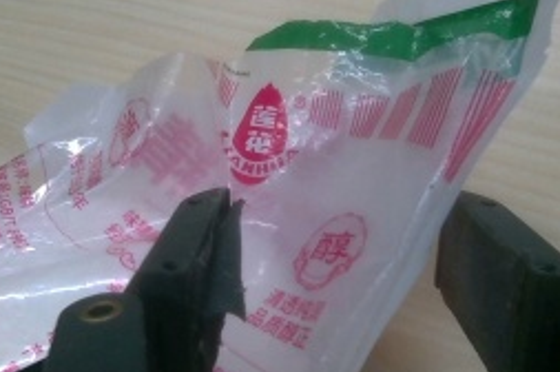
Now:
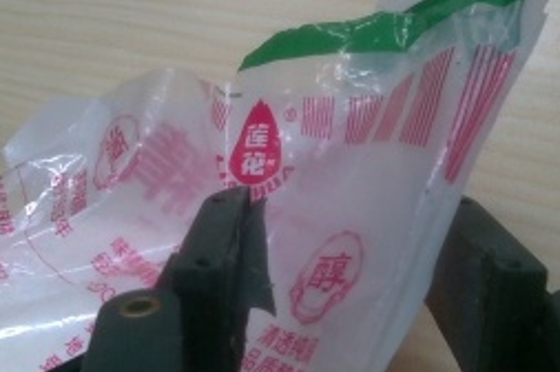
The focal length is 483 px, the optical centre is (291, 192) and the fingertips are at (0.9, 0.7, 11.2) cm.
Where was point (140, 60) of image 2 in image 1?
[143, 52]
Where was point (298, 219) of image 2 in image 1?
[302, 198]
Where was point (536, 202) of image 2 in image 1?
[510, 201]
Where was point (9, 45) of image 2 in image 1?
[11, 30]
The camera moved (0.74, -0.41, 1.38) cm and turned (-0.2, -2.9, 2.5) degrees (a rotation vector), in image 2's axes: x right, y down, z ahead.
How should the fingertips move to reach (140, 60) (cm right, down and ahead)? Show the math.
Match in image 1: (143, 52)
Lens distortion: small
Corrected for the turn = (143, 52) rotated by (0.2, 2.9, -2.5) degrees = (163, 58)
Shift in x = 163 − 140 = 23 px
Pixels from centre = 163 − 291 = -128 px
Depth = (focal length × move right − pixels from centre × move ahead) ÷ shift = (483 × 0.74 − (-128) × 1.38) ÷ 23 = (357.42 − (-176.64)) ÷ 23 = 534.06 ÷ 23 = 23.2 cm
Right of the camera = (x − centre x) × depth ÷ focal length = (140 − 291) × 23.2 ÷ 483 = -7.3 cm
Down from the camera = (y − centre y) × depth ÷ focal length = (60 − 192) × 23.2 ÷ 483 = -6.3 cm
From the fingertips = (right, down, depth) − fingertips = (-7.3, -6.3, 23.2) − (0.9, 0.7, 11.2) = (-8.2, -7.0, 12.0) cm
Between the fingers? no
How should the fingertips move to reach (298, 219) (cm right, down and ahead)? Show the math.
Match in image 1: (302, 198)
Lens distortion: small
Corrected for the turn = (302, 198) rotated by (0.2, 2.9, -2.5) degrees = (327, 195)
Shift in x = 327 − 298 = 29 px
Pixels from centre = 327 − 291 = 36 px
Depth = (focal length × move right − pixels from centre × move ahead) ÷ shift = (483 × 0.74 − 36 × 1.38) ÷ 29 = (357.42 − 49.68) ÷ 29 = 307.74 ÷ 29 = 10.6 cm
Right of the camera = (x − centre x) × depth ÷ focal length = (298 − 291) × 10.6 ÷ 483 = 0.2 cm
Down from the camera = (y − centre y) × depth ÷ focal length = (219 − 192) × 10.6 ÷ 483 = 0.6 cm
From the fingertips = (right, down, depth) − fingertips = (0.2, 0.6, 10.6) − (0.9, 0.7, 11.2) = (-0.7, -0.1, -0.6) cm
Between the fingers? yes
